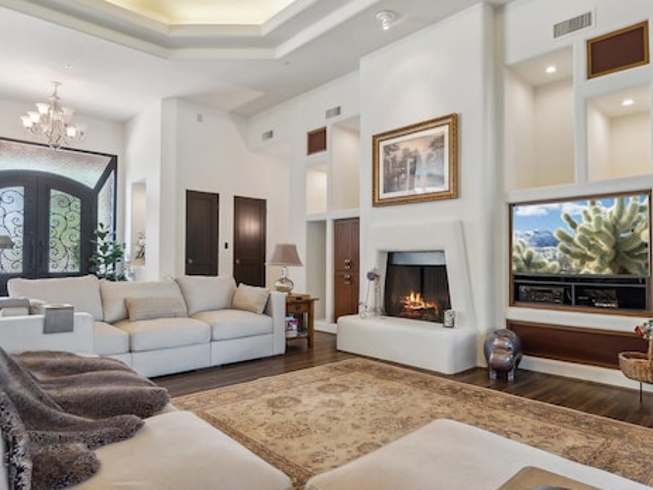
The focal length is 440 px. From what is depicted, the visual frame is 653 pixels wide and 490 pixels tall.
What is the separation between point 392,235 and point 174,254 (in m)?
4.02

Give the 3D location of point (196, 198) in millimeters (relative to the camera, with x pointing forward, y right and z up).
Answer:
(7750, -2194, 790)

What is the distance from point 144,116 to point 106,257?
260 cm

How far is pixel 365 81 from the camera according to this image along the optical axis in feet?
19.1

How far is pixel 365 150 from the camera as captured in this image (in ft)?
18.9

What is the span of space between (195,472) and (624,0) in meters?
4.77

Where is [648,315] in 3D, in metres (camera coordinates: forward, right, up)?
(3.52, 2.74, -0.60)

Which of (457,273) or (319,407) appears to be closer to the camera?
(319,407)

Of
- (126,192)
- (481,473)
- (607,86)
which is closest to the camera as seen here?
(481,473)

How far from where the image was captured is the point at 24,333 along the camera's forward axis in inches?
121

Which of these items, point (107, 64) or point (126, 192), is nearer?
point (107, 64)

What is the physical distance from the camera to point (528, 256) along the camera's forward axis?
435cm

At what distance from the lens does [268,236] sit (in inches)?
344

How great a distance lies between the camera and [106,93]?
24.3 ft

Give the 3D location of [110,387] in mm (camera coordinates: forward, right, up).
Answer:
(2043, -960, -641)

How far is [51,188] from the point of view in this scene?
8.17 metres

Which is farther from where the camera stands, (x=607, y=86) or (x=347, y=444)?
(x=607, y=86)

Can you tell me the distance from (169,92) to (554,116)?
5714mm

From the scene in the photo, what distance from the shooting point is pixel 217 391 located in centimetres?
362

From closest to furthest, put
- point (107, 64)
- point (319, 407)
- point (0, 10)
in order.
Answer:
point (319, 407) < point (0, 10) < point (107, 64)

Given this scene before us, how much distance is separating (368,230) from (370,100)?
66.6 inches

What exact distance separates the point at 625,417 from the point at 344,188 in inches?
186

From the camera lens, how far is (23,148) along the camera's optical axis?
7922mm
